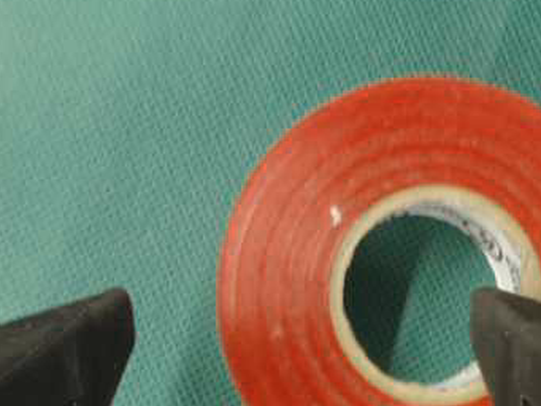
What's the depth to pixel 421,145? Use a full sentence.
Answer: Pixel 421,145 has a depth from the camera of 16.9 centimeters.
Checking: how far is the red roll near 437,294 from my camera right now? Use a full sentence.
Answer: The red roll near 437,294 sits 18.5 centimeters from the camera.
Is pixel 45,295 out past 28 centimeters from the camera?
Answer: No.
Would pixel 108,70 be more than 10 centimeters from the camera in this shot?
Answer: Yes.
